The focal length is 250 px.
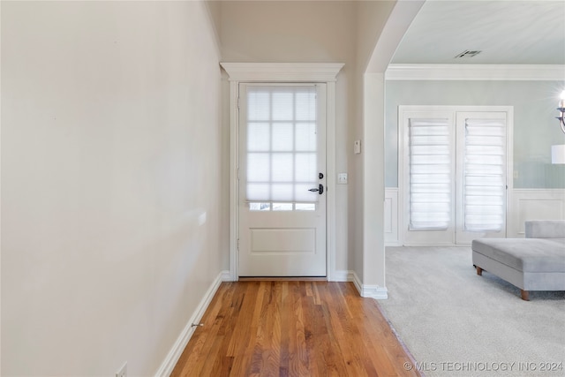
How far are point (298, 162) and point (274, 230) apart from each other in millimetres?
790

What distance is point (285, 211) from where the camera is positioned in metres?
2.76

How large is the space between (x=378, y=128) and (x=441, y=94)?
8.88 ft

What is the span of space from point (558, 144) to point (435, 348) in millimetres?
4759

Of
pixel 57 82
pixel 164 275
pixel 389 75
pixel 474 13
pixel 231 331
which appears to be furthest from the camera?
pixel 389 75

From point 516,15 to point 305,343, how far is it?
13.4 ft

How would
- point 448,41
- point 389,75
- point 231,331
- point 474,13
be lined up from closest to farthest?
1. point 231,331
2. point 474,13
3. point 448,41
4. point 389,75

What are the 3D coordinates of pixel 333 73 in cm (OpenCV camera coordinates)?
(54, -122, 268)

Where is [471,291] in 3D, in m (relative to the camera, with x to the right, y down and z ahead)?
(1.88, 1.03, 2.50)

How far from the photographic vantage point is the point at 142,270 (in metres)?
1.18

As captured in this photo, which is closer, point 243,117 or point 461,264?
point 243,117

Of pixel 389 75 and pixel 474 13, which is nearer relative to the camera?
pixel 474 13

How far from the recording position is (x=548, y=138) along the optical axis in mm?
4219

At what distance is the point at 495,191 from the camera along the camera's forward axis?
4191 millimetres

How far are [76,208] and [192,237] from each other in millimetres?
1105

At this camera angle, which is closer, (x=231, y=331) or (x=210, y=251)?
(x=231, y=331)

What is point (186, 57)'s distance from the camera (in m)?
1.74

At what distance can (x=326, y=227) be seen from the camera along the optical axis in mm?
2752

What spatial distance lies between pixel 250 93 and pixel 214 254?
68.4 inches

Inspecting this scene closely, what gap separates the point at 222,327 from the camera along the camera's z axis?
1877mm

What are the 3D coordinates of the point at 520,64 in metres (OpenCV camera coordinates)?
(3.89, -2.02, 4.11)

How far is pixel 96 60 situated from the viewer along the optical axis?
0.88 metres

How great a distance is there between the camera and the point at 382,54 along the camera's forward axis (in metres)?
2.12
